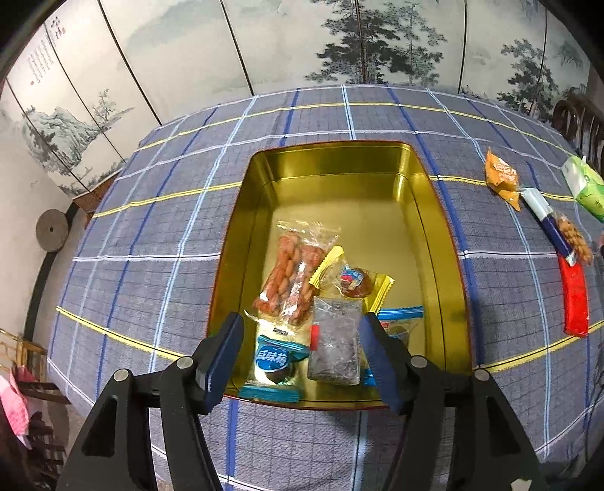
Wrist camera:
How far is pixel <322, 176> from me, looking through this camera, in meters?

0.263 meters

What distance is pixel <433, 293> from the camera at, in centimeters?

17.7 centimeters

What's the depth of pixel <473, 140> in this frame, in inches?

10.7 inches

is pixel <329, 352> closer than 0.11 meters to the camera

no

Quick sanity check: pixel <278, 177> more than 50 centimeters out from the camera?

no

